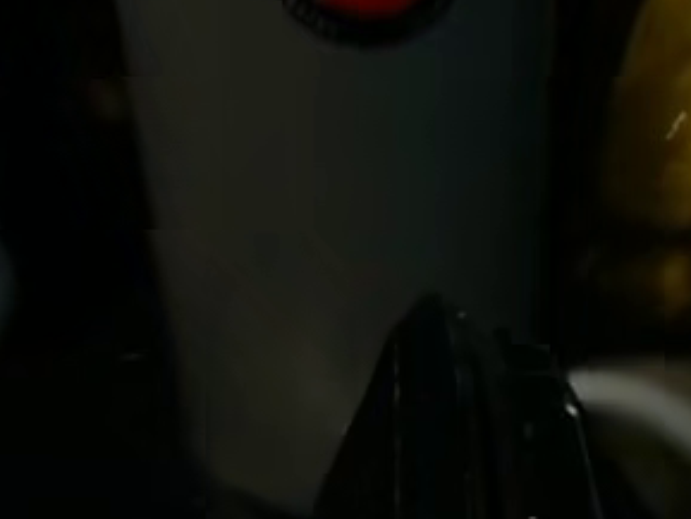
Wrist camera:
Operator: Let me know the depth of point column 309, row 15. No need to be exact.
Robot: Roughly 22 cm
Operator: Checking: how far is point column 460, row 46 from my camera right now? No need to be exact.
Robot: Roughly 22 cm
Operator: How far from point column 429, row 15 is point column 352, row 513? No need to be exact.
Robot: Roughly 15 cm
Operator: Does point column 429, row 15 appear deeper in the image than point column 352, row 513? (Y/N)
Robot: Y
Operator: Tell me which of point column 206, row 355 and point column 424, row 309 sits nearer to the lens.
Robot: Point column 424, row 309
